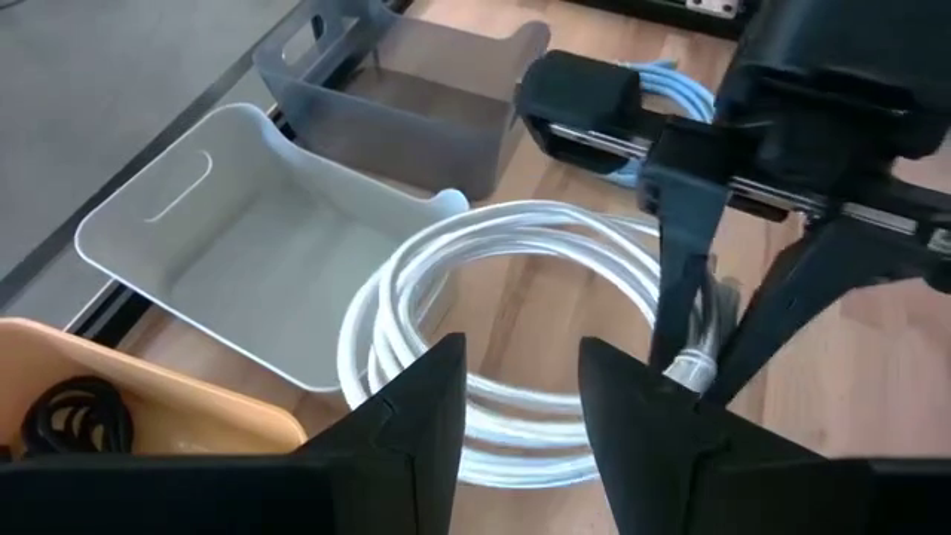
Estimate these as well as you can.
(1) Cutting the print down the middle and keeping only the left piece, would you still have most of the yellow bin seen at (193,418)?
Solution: Yes
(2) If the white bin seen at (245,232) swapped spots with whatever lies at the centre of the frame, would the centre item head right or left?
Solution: Left
